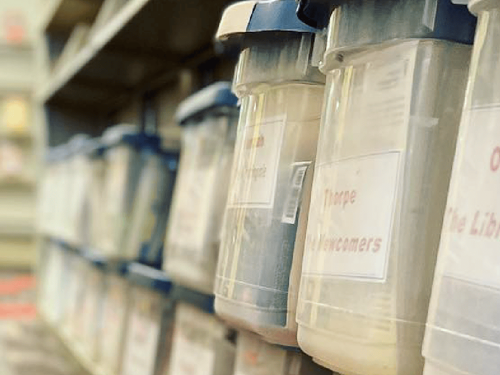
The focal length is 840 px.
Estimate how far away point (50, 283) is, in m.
3.613
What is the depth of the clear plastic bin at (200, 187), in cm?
151.0
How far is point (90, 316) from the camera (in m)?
2.701
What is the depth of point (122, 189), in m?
2.246
